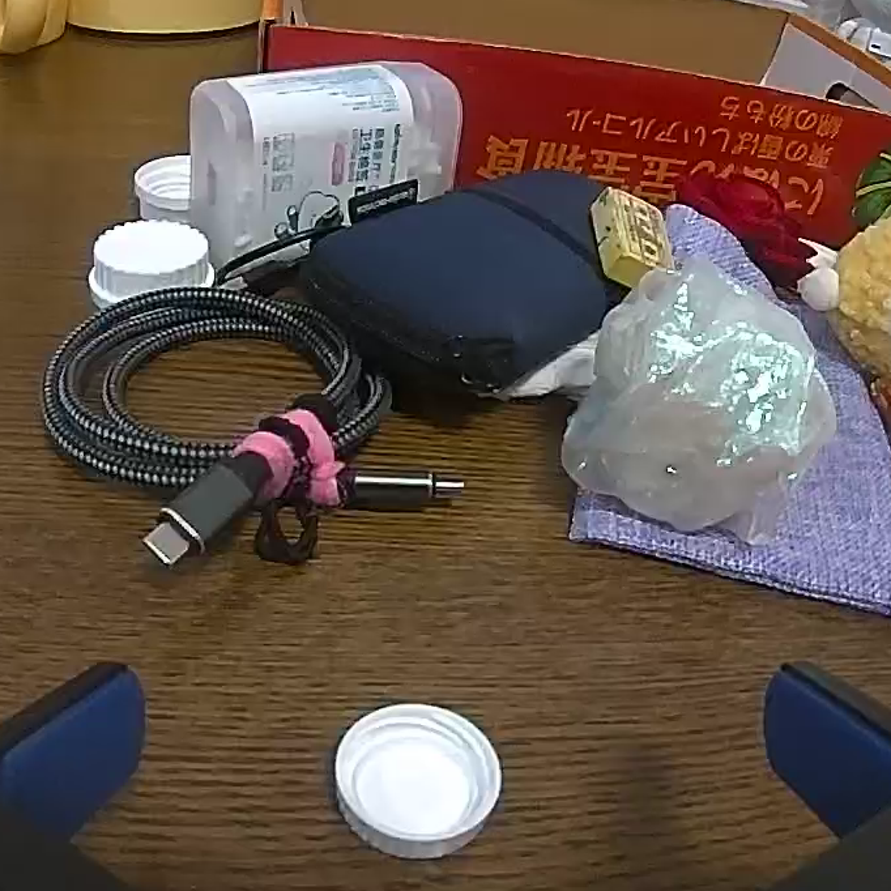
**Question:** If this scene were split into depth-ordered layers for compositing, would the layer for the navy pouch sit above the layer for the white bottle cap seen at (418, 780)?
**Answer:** no

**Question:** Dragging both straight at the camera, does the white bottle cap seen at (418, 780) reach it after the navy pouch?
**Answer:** no

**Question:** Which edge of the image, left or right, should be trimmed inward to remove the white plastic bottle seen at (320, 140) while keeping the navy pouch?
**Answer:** left

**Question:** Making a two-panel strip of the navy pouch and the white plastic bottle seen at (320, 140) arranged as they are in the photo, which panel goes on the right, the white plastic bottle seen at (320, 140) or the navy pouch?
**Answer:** the navy pouch

